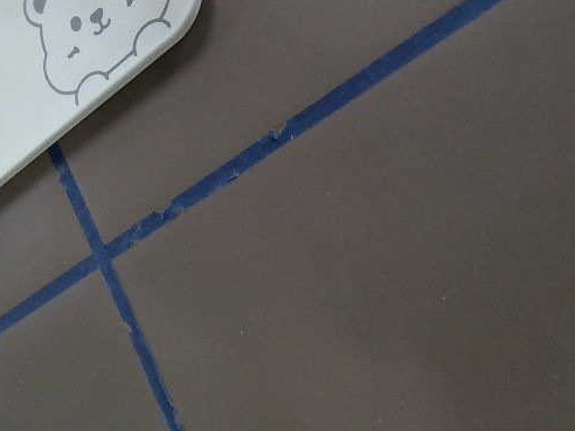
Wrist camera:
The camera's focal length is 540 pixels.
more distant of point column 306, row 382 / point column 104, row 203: Point column 104, row 203.
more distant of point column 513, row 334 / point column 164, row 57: Point column 164, row 57.
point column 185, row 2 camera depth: 0.290 m.
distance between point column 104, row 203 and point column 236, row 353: 0.118 m.
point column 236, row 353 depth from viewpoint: 0.286 m.
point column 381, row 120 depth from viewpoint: 0.256 m.
